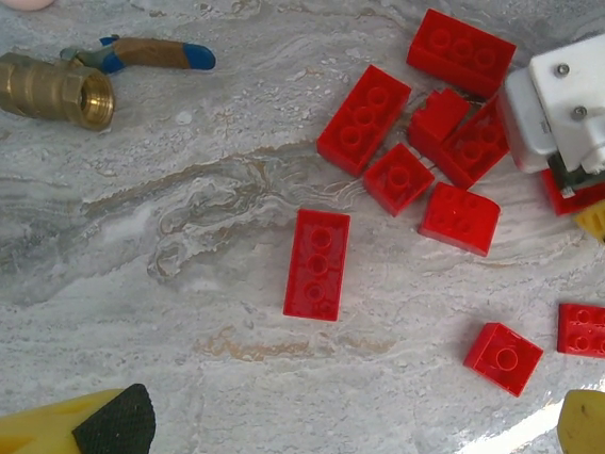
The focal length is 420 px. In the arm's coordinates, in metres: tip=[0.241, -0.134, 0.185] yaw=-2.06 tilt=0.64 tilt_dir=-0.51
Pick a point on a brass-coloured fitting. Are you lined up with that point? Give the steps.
Brass-coloured fitting: at (38, 90)
Spot straight below the gripper: (346, 364)
Offset right in the picture ≈ -0.187 m
Offset up in the picture ≈ 0.162 m
Picture right, in the arm's axes = (cos(yaw), sin(yaw)) = (cos(-2.06), sin(-2.06)) = (-0.470, -0.883)
Picture up, in the arm's axes = (-sin(yaw), cos(yaw)) = (0.883, -0.470)
Move = offset right × picture right + offset up × picture up = -0.187 × (-0.470, -0.883) + 0.162 × (0.883, -0.470) = (0.231, 0.089) m
Target = tip + move = (0.241, -0.134) + (0.231, 0.089) = (0.472, -0.045) m
Length of the move = √(0.231² + 0.089²) = 0.248 m
Lined up (within 0.02 m)? 0.248 ≥ 0.02, so no
